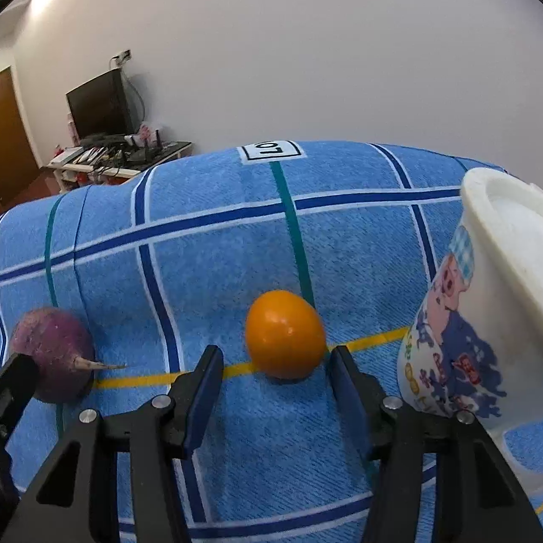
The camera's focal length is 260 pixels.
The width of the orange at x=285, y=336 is 3.4 cm.
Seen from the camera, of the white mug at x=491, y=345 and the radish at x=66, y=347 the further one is the radish.
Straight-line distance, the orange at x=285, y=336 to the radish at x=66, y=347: 10.6 cm.
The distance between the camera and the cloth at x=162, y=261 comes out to 12.4 cm.
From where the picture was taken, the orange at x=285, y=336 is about 10.4 cm away.
